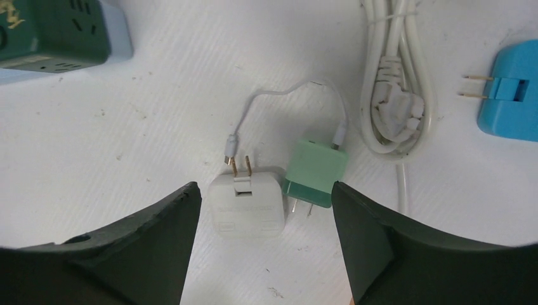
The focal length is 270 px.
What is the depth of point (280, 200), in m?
0.223
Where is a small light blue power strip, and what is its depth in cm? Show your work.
Location: (509, 111)
Opposite edges: (507, 47), (507, 137)
Apparent size = 137 − 47 = 90 px
Actual size ≈ 6.1 cm
Distance = focal length × actual size ÷ apparent size = 270 × 6.1 ÷ 90 = 18.3 cm
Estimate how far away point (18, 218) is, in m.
0.294
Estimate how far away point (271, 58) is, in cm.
21.8
